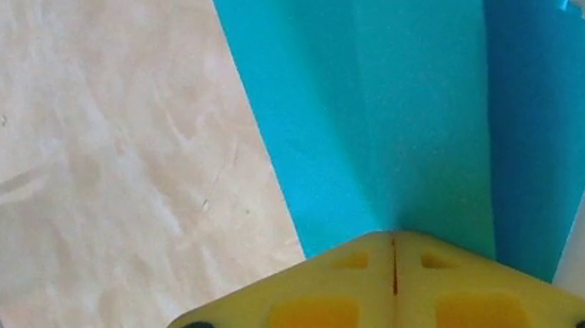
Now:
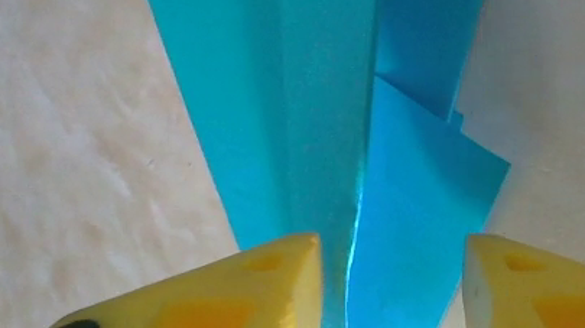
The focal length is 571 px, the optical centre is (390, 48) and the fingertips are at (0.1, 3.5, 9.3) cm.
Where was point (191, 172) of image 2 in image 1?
[248, 220]
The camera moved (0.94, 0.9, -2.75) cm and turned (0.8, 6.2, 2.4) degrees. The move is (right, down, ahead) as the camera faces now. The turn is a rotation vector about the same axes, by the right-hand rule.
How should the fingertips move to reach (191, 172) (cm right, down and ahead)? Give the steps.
Same point in image 1: (248, 220)
Lens distortion: small
With the camera's turn undone = (248, 220) rotated by (-0.8, -6.2, -2.4) degrees = (187, 242)
Parallax in y = 242 - 172 = 70 px
Pixels from centre = 242 - 48 = 194 px
Depth = (focal length × move down - pixels from centre × move ahead) / parallax = (571 × 0.9 - 194 × (-2.75)) / 70 = (513.9 - (-533.5)) / 70 = 1047.4 / 70 = 15.0 cm
Right of the camera = (x - centre x) × depth / focal length = (191 - 390) × 15.0 / 571 = -5.2 cm
Down from the camera = (y - centre y) × depth / focal length = (172 - 48) × 15.0 / 571 = 3.3 cm
Offset = (right, down, depth) - fingertips = (-5.2, 3.3, 15.0) - (0.1, 3.5, 9.3) = (-5.3, -0.2, 5.7) cm
Between the fingers? no
